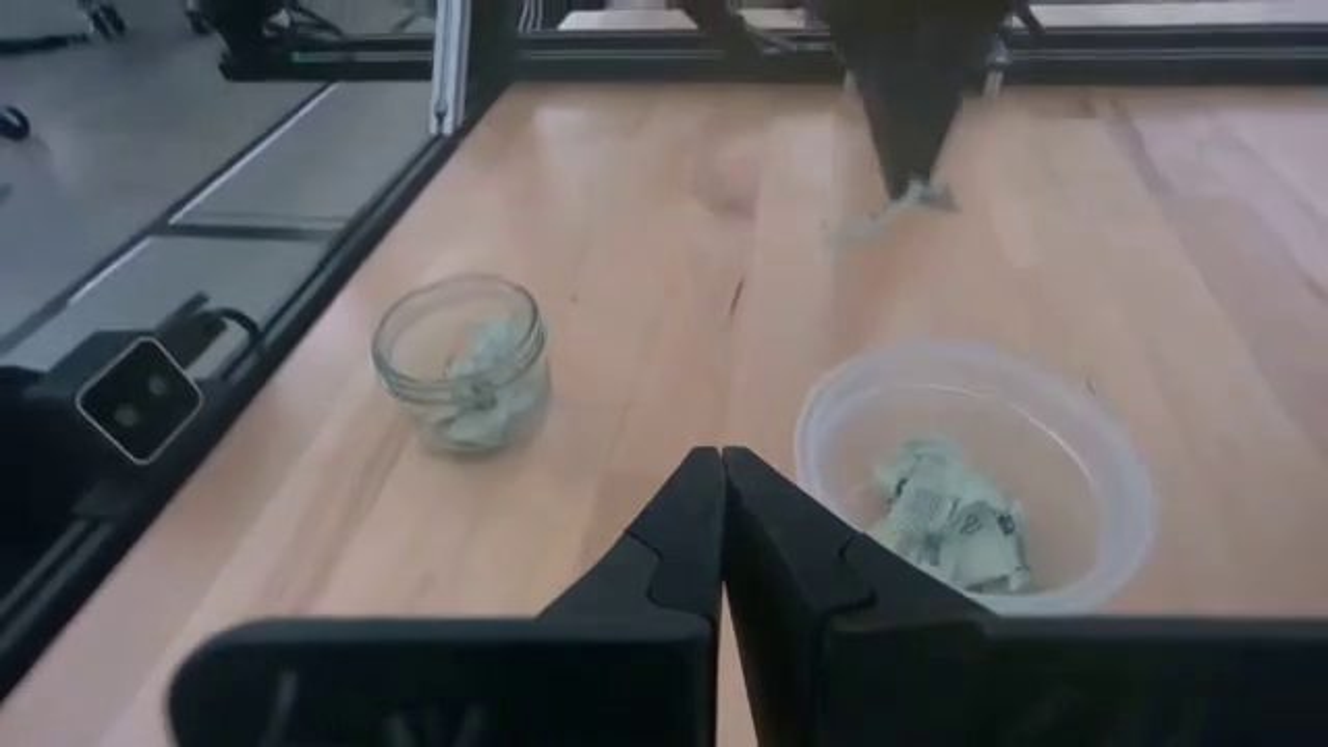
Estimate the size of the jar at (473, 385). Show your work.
Real size: about 8.0 cm
Opposite edges: (438, 285), (496, 449)
Size in the image = sqrt((496 - 438)^2 + (449 - 285)^2) = 174 px
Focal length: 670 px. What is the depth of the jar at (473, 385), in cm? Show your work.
Depth = focal length * real size / size in the image = 670 * 8.0 / 174 = 30.8 cm
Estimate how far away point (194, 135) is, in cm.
244.0
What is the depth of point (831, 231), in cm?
39.8
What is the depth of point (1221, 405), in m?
0.285
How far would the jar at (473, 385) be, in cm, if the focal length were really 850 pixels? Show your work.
Depth = focal length * real size / size in the image = 850 * 8.0 / 174 = 39.1 cm
